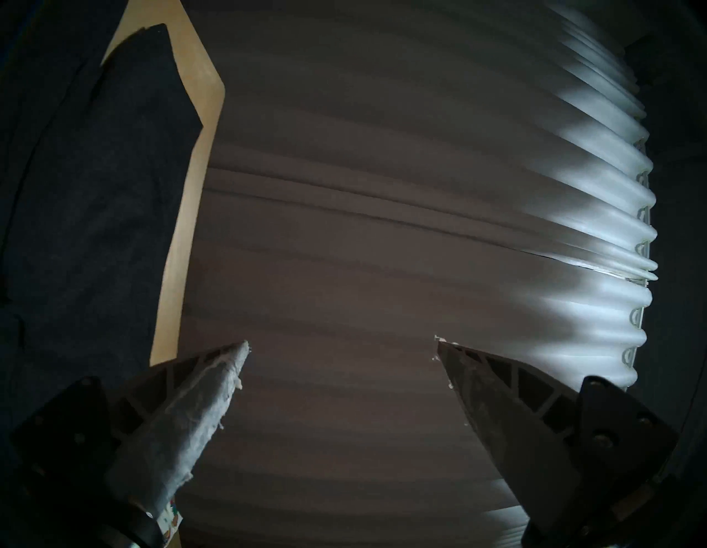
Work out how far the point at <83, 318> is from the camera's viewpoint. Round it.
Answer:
21 centimeters.
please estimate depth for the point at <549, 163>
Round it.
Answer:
105 centimeters.
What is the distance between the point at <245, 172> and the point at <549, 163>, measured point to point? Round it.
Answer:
126 centimeters.
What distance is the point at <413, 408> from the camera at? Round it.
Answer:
102 centimeters.
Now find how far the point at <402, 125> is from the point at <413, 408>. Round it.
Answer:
109 centimeters.
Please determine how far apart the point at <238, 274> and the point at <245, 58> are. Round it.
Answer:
82 centimeters.
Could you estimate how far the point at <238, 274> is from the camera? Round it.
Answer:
95 centimeters.
